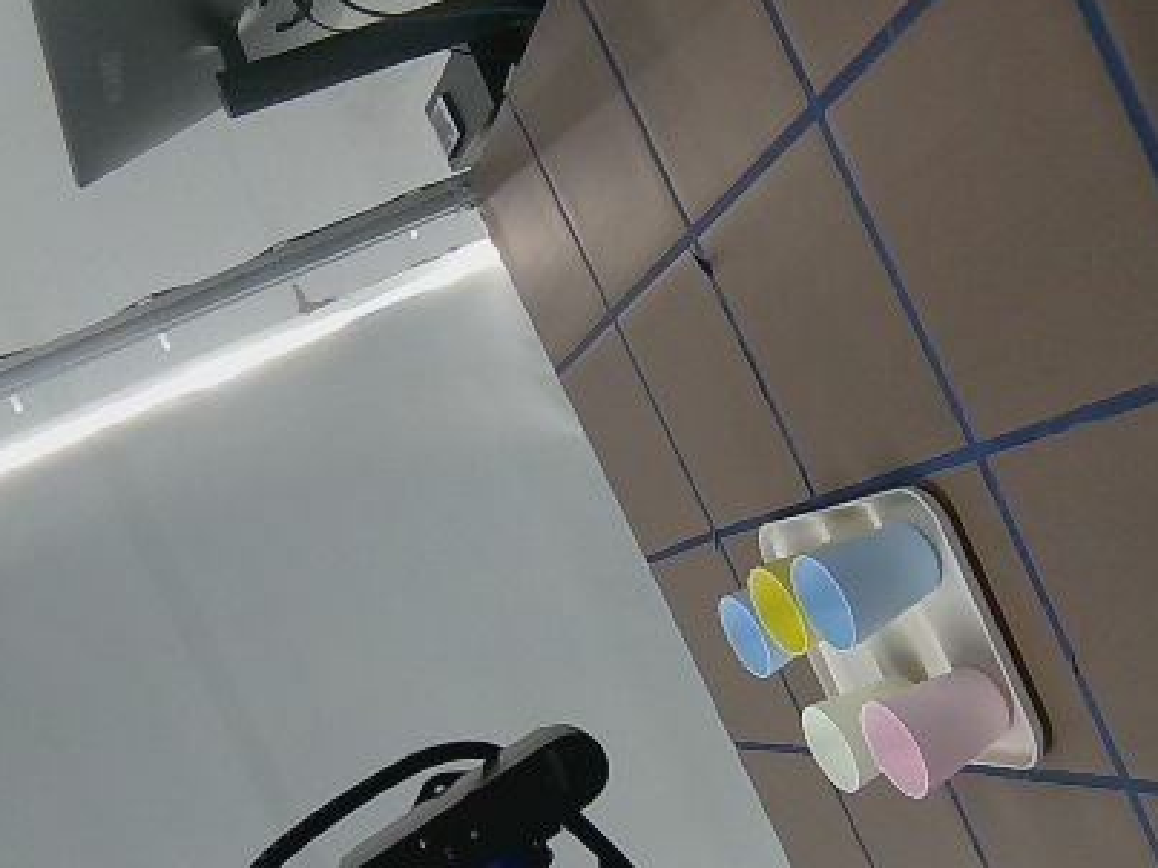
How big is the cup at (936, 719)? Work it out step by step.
Actual span ≈ 9.9 cm
Endpoints: (878, 763), (991, 678)
Span in the image = √((991 − 878)² + (763 − 678)²) = 141 px
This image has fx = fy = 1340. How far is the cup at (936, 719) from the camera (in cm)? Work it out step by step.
Depth = focal length × actual span ÷ span in the image = 1340 × 9.9 ÷ 141 = 94.1 cm
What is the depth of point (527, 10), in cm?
122.5
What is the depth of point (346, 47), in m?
1.199
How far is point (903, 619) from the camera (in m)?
1.030
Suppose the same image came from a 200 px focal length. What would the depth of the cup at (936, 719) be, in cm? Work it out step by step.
Depth = focal length × actual span ÷ span in the image = 200 × 9.9 ÷ 141 = 14.0 cm
